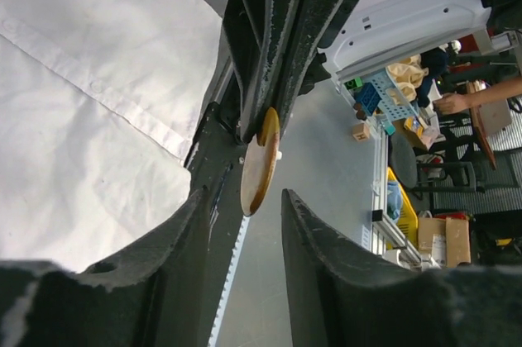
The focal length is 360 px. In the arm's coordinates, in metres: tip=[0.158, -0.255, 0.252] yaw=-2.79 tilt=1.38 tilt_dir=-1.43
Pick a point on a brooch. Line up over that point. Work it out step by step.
Brooch: pixel (261, 161)
Where the gripper would land: (42, 249)
Gap right in the image ≈ -0.003 m
Gap up in the image ≈ 0.011 m
Image right, in the arm's axes = (cos(yaw), sin(yaw)) = (cos(-2.79), sin(-2.79)) = (-0.939, -0.344)
Image up, in the arm's axes = (-sin(yaw), cos(yaw)) = (0.344, -0.939)
Move = gap right × image right + gap up × image up = -0.003 × (-0.939, -0.344) + 0.011 × (0.344, -0.939) = (0.007, -0.009) m
Target = tip + move = (0.158, -0.255) + (0.007, -0.009) = (0.165, -0.264) m
Length of the move = √(0.007² + (-0.009)²) = 0.011 m
Lined up before moving (within 0.02 m)? 0.011 < 0.02, so yes
